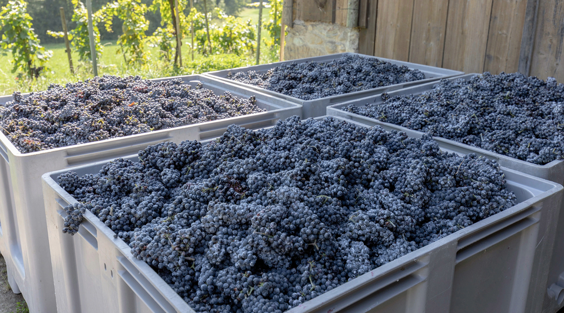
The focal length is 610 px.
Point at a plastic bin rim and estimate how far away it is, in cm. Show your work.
Location: (330, 96)
Edges: (203, 73), (463, 73)
Size in pixels = 463 - 203 = 260 px
True size ≈ 150.0 cm
Depth = focal length * true size / size in pixels = 610 * 150.0 / 260 = 351.9 cm
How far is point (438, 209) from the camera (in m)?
2.460
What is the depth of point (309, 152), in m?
2.580
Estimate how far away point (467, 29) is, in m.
4.429
